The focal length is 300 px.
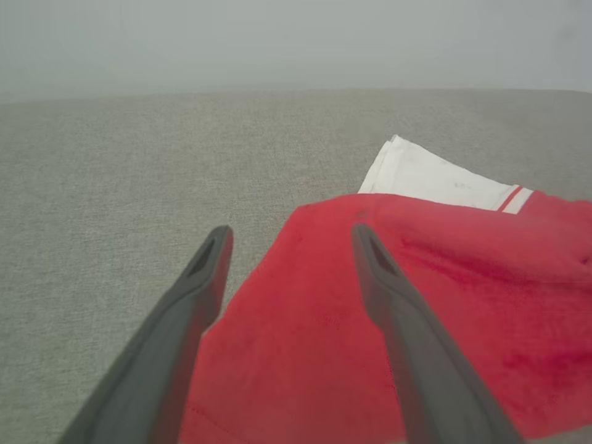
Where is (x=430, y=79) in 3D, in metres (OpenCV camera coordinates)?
(0.275, -0.292, 0.597)

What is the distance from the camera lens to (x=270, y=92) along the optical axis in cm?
35.7

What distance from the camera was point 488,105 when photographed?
37.4 centimetres

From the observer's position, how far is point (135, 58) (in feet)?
1.519

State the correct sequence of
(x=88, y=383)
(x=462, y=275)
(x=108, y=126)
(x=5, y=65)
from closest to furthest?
(x=88, y=383) → (x=462, y=275) → (x=108, y=126) → (x=5, y=65)

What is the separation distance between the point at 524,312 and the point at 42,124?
1.446 ft

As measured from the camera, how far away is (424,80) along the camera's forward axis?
1.957ft

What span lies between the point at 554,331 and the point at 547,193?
16.2 centimetres

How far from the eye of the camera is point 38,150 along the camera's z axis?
269 millimetres

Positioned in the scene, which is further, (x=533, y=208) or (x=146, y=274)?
(x=533, y=208)

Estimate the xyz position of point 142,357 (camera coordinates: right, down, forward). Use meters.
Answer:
(-0.031, 0.028, 0.062)

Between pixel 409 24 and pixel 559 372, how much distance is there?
1.794ft

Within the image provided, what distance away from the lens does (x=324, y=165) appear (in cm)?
27.5

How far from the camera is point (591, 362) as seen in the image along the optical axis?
0.164 m

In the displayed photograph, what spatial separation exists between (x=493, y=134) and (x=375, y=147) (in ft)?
0.490

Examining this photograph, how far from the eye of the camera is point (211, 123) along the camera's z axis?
30.7 cm

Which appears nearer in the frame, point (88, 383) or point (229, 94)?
point (88, 383)

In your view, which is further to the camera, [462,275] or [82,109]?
[82,109]

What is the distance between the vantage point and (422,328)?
0.215 feet

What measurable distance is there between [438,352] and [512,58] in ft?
2.525

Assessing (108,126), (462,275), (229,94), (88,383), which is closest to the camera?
(88,383)

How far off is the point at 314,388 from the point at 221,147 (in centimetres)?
21.5

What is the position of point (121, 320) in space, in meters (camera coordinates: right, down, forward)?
(-0.106, 0.059, 0.184)
